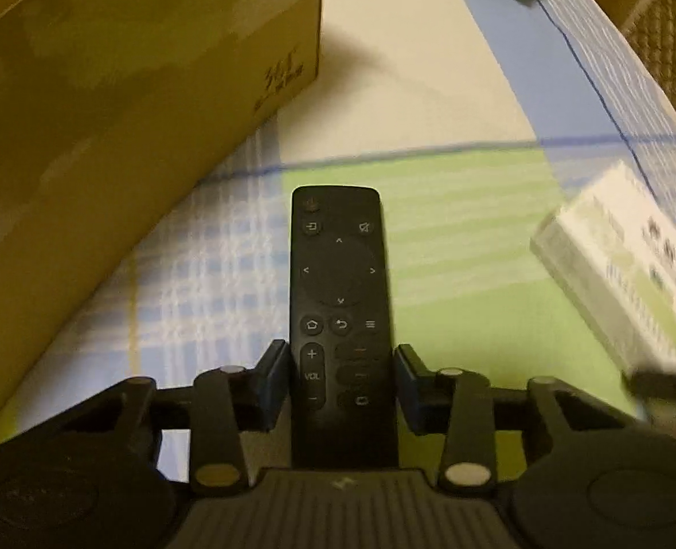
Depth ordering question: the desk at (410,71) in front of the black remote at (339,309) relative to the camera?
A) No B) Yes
A
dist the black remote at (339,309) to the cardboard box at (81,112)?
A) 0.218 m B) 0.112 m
B
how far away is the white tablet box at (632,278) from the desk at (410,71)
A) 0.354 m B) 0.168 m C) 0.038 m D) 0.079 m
B
